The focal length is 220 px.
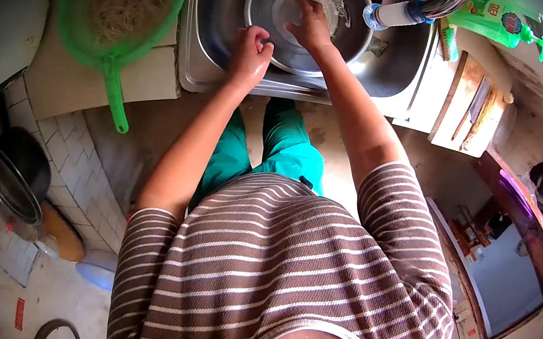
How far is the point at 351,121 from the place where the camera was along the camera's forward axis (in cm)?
31.9

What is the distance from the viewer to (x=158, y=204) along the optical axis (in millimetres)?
273

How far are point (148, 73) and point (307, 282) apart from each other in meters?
0.41

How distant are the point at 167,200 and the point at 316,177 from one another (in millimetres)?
430

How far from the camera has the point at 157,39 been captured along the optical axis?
21.9cm

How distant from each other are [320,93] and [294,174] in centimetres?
24.5

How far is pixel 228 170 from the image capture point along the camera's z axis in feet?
1.95

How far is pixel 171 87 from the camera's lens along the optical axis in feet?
1.14

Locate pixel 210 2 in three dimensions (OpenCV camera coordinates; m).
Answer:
(-0.121, -0.340, 0.327)

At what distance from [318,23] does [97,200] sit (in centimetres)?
93.5

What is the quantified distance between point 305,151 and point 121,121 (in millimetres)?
509

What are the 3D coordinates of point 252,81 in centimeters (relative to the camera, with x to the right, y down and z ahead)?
(-2.9, -13.9, 32.0)

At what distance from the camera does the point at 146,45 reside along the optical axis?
0.22m

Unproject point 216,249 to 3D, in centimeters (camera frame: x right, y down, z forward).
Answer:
(-5.7, 8.3, 20.8)

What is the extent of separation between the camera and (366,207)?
0.27 meters

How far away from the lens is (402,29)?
38.5 cm

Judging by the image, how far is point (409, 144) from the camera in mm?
1480

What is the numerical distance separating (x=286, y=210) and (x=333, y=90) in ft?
0.71
